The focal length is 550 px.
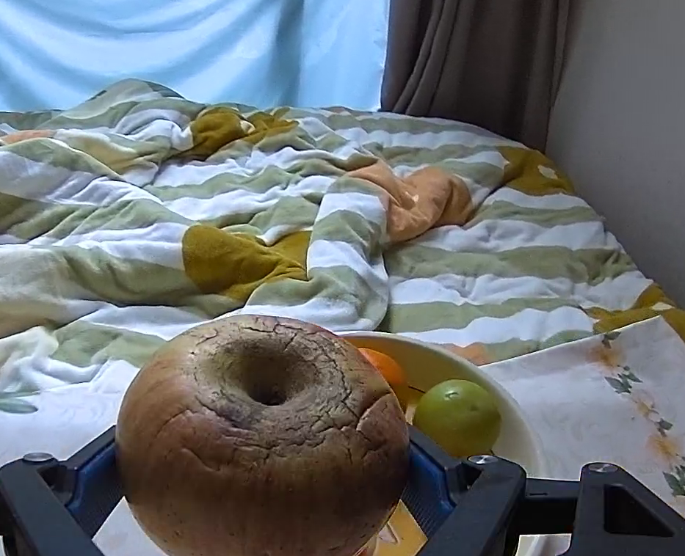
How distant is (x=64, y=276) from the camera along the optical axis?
2.067ft

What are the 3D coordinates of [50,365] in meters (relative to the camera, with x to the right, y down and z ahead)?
(-0.328, 0.098, 0.550)

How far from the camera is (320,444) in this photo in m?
0.100

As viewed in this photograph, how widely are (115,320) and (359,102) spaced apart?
3.572 ft

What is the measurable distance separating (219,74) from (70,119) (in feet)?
1.523

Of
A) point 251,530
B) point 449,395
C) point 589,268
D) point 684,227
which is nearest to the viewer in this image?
point 251,530

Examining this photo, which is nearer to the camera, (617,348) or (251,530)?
(251,530)

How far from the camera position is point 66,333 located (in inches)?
23.56

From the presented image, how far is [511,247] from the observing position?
86.3 centimetres

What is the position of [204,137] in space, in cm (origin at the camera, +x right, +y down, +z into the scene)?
(-26.3, -27.7, 102.0)

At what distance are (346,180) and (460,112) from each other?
0.684 m

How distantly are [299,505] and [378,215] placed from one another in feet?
2.357

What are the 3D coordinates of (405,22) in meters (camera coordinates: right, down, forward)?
(0.173, -0.633, 1.254)

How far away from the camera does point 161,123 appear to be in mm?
1003

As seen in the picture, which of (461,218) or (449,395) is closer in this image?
(449,395)

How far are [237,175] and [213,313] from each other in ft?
1.187

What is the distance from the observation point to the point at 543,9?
3.879 ft

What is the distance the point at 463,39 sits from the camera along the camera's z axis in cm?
125.7

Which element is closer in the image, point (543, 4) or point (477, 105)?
point (543, 4)

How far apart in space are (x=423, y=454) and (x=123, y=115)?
109.6 centimetres

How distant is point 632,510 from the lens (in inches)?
3.29

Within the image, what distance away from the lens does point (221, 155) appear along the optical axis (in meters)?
1.004

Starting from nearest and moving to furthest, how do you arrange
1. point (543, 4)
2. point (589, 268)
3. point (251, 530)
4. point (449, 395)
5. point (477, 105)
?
point (251, 530) < point (449, 395) < point (589, 268) < point (543, 4) < point (477, 105)
